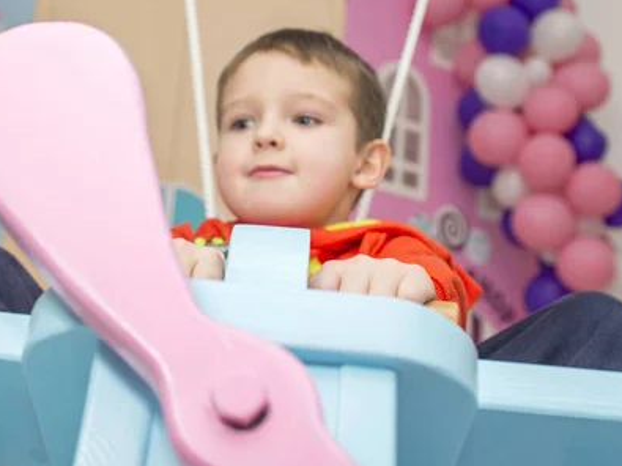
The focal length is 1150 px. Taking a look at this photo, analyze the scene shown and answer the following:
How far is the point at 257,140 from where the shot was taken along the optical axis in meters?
0.81

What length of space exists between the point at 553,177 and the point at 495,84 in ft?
0.48

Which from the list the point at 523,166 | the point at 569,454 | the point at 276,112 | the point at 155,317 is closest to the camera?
the point at 155,317

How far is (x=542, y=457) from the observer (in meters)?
0.43

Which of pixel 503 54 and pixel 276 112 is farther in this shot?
pixel 503 54

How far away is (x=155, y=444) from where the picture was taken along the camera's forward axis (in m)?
0.36

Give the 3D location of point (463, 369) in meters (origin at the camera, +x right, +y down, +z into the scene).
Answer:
(0.05, 0.05, 0.39)

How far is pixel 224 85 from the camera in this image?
92 centimetres

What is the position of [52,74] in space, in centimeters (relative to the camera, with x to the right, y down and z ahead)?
(-9, -6, 41)

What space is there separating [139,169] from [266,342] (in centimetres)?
8

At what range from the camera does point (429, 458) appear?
0.41 m

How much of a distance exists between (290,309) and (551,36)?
120cm

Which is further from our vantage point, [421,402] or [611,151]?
[611,151]

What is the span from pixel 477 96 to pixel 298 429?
1.26 meters

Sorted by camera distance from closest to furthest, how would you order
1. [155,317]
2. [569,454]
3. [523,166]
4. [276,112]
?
1. [155,317]
2. [569,454]
3. [276,112]
4. [523,166]

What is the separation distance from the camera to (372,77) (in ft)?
3.16

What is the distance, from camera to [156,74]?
1510mm

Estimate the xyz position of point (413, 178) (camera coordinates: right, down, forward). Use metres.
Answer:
(0.14, -0.07, 1.56)

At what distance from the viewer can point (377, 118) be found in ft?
3.15

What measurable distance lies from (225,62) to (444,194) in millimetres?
348

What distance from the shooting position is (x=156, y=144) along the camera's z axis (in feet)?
4.81

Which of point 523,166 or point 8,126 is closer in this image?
point 8,126

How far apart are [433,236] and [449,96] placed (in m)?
0.23
